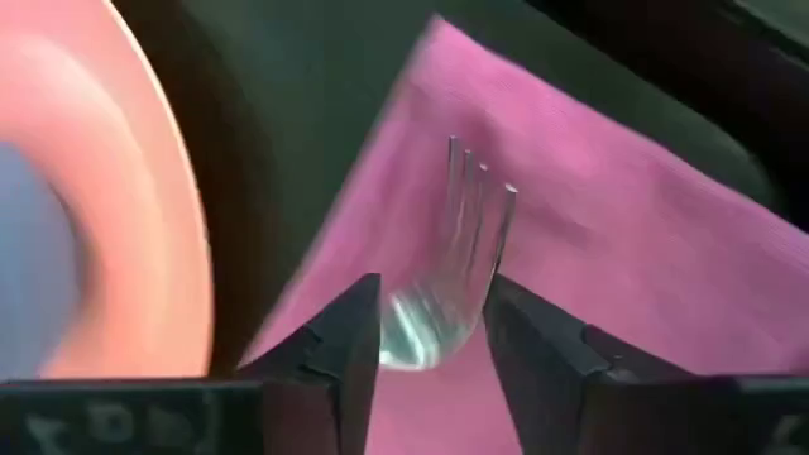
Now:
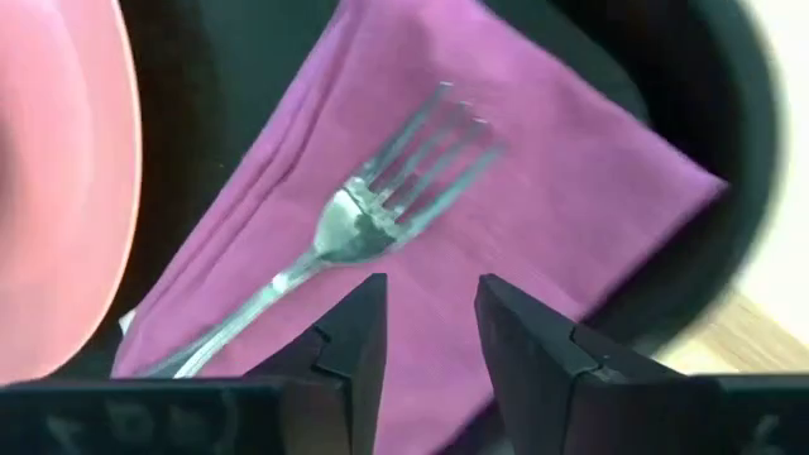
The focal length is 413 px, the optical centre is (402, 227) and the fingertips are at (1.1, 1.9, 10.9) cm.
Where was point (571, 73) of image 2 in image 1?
[665, 153]
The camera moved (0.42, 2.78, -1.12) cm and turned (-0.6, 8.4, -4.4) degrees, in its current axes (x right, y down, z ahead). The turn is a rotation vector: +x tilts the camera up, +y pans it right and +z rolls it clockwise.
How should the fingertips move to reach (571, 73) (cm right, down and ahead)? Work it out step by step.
Same point in image 1: (665, 153)
Lens distortion: small
With the camera's turn undone = (665, 153) rotated by (0.6, -8.4, 4.4) degrees = (592, 171)
Shift in y = 171 − 73 = 98 px
Pixels from centre = 171 − 227 = -56 px
Depth = (focal length × move down − pixels from centre × move ahead) / shift = (413 × 2.78 − (-56) × (-1.12)) / 98 = (1148.14 − 62.72) / 98 = 1085.42 / 98 = 11.1 cm
Right of the camera = (x − centre x) × depth / focal length = (571 − 402) × 11.1 / 413 = 4.5 cm
Down from the camera = (y − centre y) × depth / focal length = (73 − 227) × 11.1 / 413 = -4.1 cm
Offset = (right, down, depth) − fingertips = (4.5, -4.1, 11.1) − (1.1, 1.9, 10.9) = (3.4, -6.0, 0.2) cm
Would closing now pinch that exact spot? no
